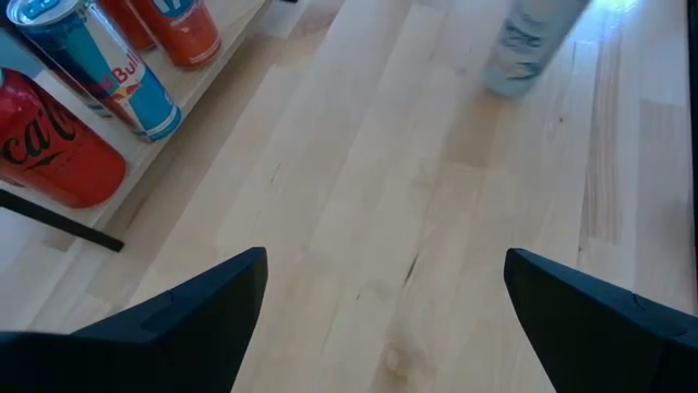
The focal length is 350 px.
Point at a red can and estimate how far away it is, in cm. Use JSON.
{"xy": [59, 159], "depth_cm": 26.7}
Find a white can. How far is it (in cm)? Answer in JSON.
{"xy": [541, 20], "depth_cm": 30.6}
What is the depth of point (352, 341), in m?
0.299
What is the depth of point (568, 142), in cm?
36.6
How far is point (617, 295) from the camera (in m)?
0.073
